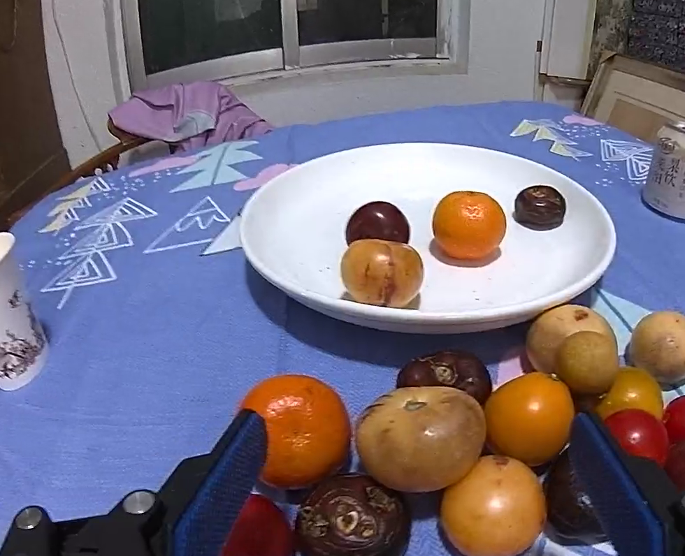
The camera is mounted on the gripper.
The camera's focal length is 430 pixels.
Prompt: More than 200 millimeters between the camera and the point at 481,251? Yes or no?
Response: yes

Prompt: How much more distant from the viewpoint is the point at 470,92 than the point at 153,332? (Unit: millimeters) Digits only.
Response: 1122

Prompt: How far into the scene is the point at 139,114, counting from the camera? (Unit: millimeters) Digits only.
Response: 983

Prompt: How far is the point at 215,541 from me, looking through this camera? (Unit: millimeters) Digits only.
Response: 76

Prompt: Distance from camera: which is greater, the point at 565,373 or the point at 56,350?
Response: point at 56,350

